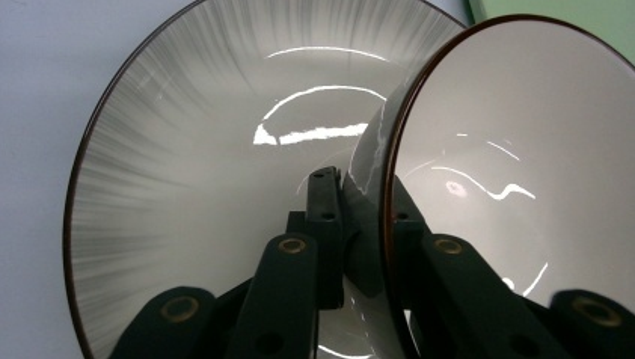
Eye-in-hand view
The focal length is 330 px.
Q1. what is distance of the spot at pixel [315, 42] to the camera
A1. About 5.4 in.

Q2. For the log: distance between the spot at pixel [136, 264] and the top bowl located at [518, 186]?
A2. About 6.2 in.

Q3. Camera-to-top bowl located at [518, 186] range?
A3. About 5.9 in.

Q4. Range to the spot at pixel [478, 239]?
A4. About 5.8 in.

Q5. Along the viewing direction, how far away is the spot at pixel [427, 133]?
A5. About 5.4 in.

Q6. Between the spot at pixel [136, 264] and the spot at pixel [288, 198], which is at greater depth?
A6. The spot at pixel [288, 198].

